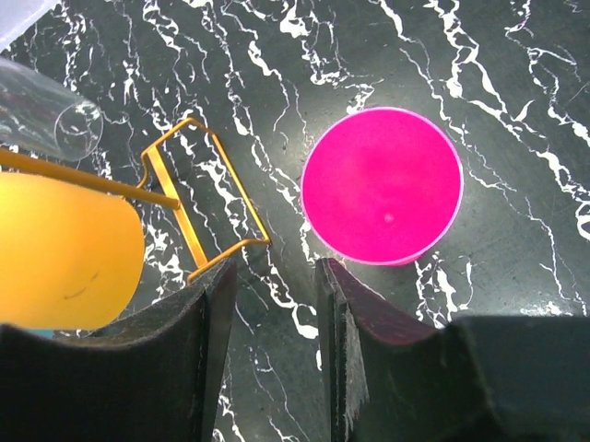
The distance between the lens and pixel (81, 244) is 17.7 cm.
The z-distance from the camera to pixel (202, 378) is 10.0 cm.
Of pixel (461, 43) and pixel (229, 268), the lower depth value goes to pixel (229, 268).
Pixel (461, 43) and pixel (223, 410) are 43.4 cm apart.
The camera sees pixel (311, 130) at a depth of 38.3 cm.
